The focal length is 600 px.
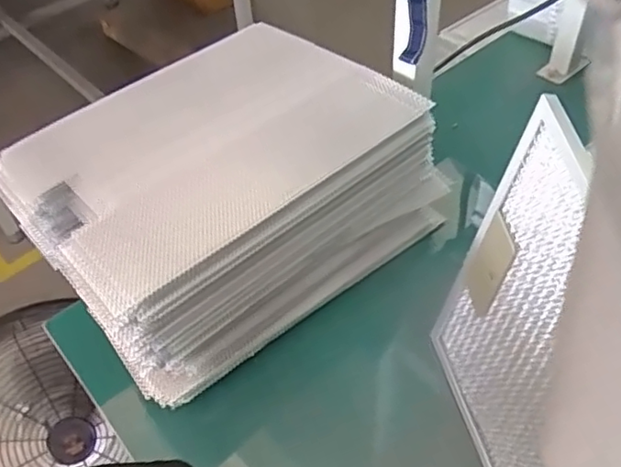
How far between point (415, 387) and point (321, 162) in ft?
1.747

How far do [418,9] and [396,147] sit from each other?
0.126m

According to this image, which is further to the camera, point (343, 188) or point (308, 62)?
point (308, 62)

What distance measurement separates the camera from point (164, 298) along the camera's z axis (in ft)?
1.519

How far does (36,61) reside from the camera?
2347mm

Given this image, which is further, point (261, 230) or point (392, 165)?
point (392, 165)

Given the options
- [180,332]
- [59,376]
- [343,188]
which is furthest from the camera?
[59,376]

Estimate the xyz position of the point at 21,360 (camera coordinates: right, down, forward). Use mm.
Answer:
(-496, 217, 1022)

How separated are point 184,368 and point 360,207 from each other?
0.222 meters

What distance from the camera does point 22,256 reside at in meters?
1.648

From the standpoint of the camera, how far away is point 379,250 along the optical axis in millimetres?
635

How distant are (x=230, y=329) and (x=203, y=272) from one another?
8.6 centimetres

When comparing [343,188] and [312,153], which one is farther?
[312,153]

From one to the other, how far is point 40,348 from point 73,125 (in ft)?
1.730

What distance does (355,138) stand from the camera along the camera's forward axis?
61.8cm

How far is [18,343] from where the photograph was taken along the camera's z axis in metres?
1.002

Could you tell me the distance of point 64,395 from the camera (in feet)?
3.345

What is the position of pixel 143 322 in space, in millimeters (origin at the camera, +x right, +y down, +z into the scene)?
(-128, 68, 461)

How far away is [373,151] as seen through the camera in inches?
21.85

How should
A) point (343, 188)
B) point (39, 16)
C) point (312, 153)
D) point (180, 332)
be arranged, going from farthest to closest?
point (39, 16) > point (312, 153) > point (343, 188) > point (180, 332)

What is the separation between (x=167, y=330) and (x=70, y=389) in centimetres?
64.1

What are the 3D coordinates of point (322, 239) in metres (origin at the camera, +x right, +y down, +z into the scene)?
(0.011, 0.006, 0.570)

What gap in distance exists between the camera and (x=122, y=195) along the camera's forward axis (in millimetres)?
578
